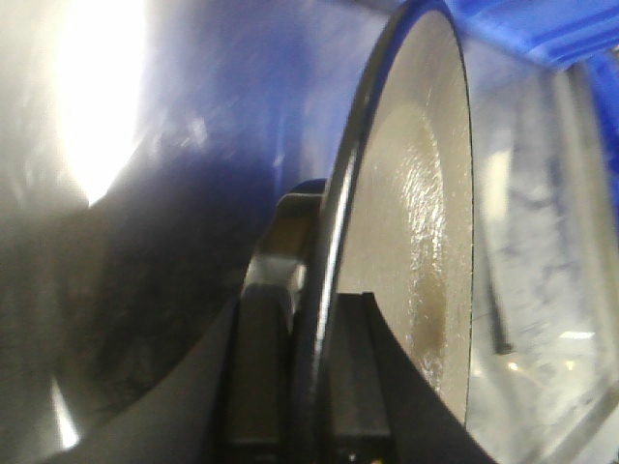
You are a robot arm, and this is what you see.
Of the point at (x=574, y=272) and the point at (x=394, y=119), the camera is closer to the point at (x=394, y=119).
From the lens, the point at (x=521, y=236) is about 455 millimeters away.
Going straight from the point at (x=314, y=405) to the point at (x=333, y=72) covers 261 millimeters.
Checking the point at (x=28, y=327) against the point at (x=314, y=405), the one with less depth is the point at (x=314, y=405).
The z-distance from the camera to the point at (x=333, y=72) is 307 millimeters.
